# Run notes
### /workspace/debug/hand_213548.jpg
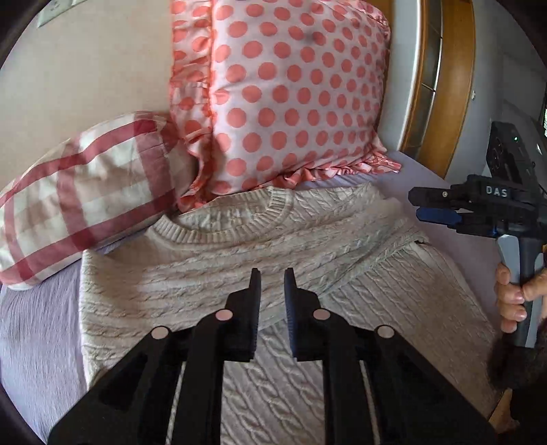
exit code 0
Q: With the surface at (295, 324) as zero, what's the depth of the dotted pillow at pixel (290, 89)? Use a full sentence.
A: Measured from the camera, the dotted pillow at pixel (290, 89) sits behind the surface at (295, 324) by 19.0 centimeters.
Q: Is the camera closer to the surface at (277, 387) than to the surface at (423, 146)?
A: yep
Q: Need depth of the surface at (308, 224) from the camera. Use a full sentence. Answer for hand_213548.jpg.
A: The surface at (308, 224) appears at a camera distance of 28.4 centimeters.
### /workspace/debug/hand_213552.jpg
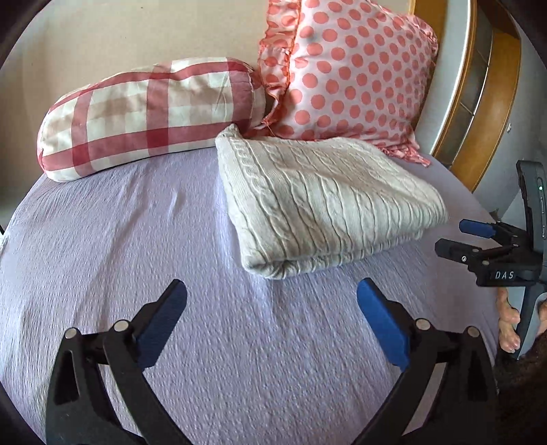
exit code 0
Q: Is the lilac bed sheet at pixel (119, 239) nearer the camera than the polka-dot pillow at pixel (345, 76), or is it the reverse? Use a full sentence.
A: Of the polka-dot pillow at pixel (345, 76) and the lilac bed sheet at pixel (119, 239), the one nearer the lens is the lilac bed sheet.
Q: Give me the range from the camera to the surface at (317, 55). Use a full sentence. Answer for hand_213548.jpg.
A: From the lens, the surface at (317, 55) is about 24.6 centimeters away.
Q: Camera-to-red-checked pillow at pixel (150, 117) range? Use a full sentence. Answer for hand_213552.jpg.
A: From the lens, the red-checked pillow at pixel (150, 117) is about 23.1 centimeters away.
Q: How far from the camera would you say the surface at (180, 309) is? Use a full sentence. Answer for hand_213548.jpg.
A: The z-distance from the camera to the surface at (180, 309) is 18.2 centimeters.
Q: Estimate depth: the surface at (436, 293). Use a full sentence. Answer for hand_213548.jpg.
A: The surface at (436, 293) has a depth from the camera of 19.7 centimeters.
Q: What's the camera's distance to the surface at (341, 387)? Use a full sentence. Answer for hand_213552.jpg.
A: The z-distance from the camera to the surface at (341, 387) is 10.9 centimeters.
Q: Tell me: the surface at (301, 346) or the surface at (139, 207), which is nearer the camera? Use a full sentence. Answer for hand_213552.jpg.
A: Of the surface at (301, 346) and the surface at (139, 207), the one in front from the camera's view is the surface at (301, 346).
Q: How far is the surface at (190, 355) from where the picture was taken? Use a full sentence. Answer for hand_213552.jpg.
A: The surface at (190, 355) has a depth from the camera of 11.4 centimeters.
